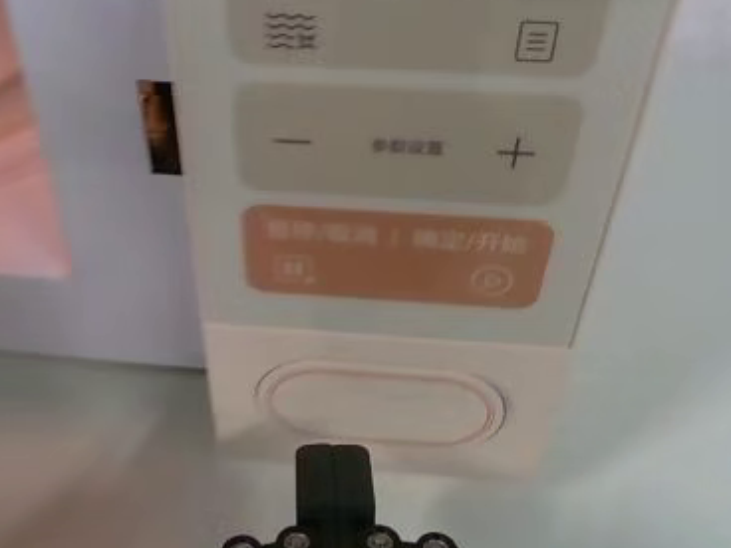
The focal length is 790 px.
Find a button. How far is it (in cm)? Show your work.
Pixel: (308, 139)
Edges: (238, 137), (573, 152)
Size in the image = sqrt((573 - 238)^2 + (152 - 137)^2) = 335 px
True size ≈ 5.8 cm
Depth = focal length * true size / size in the image = 790 * 5.8 / 335 = 13.7 cm
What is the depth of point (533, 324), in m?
0.160
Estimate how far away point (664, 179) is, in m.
0.315
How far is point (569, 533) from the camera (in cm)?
20.0
